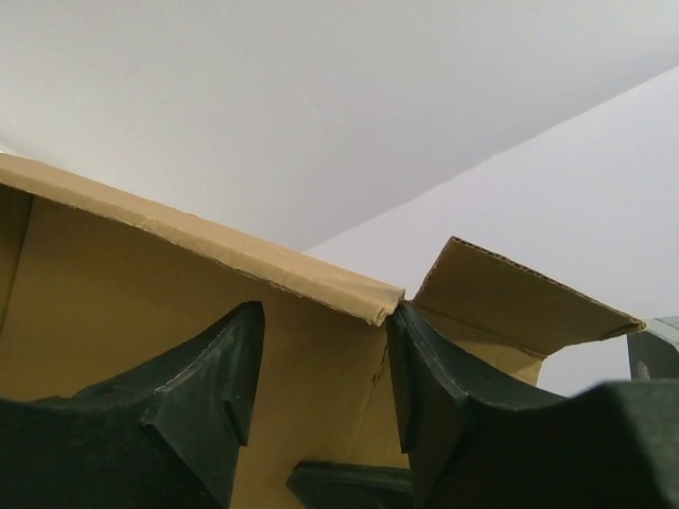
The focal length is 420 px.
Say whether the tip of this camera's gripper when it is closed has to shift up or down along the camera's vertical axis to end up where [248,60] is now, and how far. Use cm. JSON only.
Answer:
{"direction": "up", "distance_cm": 23.2}

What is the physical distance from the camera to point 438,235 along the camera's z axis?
0.704m

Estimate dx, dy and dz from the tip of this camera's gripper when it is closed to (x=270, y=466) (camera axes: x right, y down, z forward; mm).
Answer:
(-26, 73, 34)

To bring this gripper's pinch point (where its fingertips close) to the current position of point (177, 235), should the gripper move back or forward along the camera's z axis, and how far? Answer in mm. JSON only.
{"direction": "back", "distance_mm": 21}

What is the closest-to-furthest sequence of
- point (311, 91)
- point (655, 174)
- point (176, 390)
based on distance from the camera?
point (176, 390)
point (311, 91)
point (655, 174)

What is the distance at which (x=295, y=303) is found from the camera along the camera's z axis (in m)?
0.172

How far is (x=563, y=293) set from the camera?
0.388 ft

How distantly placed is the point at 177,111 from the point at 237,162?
0.107 meters

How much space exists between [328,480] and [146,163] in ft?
1.549

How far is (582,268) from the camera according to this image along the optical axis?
599 mm

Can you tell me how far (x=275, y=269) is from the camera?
0.128 meters

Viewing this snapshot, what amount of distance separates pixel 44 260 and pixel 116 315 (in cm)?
5.1

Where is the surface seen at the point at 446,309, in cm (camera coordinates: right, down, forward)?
(3.9, 1.9, 15.9)

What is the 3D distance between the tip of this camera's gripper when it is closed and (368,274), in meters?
0.578

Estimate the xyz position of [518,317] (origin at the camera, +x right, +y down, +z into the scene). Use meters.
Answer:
(0.061, 0.020, 0.143)

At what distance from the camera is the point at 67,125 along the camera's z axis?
44.6 centimetres

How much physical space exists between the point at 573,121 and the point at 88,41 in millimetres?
686

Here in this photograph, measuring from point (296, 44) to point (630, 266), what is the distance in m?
0.530

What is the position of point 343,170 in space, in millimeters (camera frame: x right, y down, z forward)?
(0, -135, 628)

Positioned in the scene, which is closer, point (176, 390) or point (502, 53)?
point (176, 390)

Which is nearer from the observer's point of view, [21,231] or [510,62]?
[21,231]

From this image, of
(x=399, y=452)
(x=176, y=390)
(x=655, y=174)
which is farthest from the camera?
(x=655, y=174)

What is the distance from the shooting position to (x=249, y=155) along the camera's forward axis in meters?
0.553

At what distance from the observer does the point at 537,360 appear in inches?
6.48

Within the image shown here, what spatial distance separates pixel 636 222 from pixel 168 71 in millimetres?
641

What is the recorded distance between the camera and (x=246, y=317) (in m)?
0.127

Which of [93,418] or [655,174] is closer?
[93,418]
